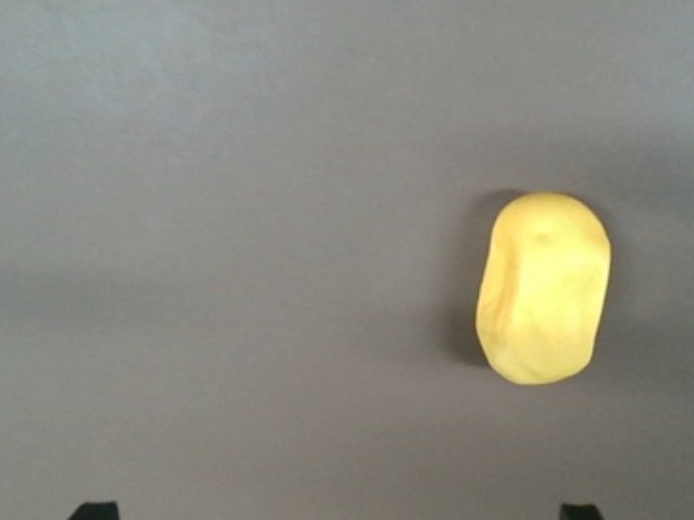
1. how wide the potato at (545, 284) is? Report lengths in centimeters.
5.6cm or so.
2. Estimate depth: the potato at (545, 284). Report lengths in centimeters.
I'd estimate 32.4cm.
